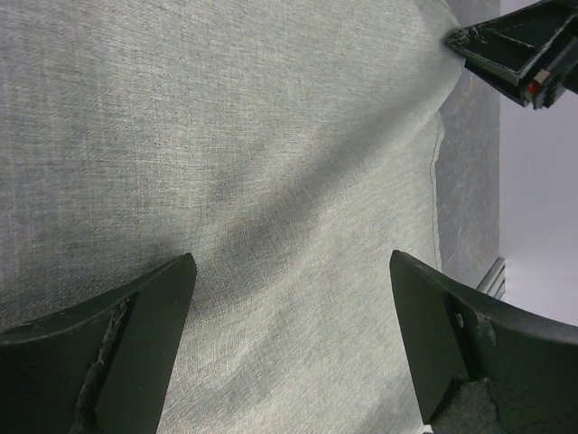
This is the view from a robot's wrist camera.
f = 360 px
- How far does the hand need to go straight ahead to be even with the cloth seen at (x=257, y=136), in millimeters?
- approx. 67 mm
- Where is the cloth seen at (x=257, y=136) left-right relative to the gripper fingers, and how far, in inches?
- left by 0.7 in
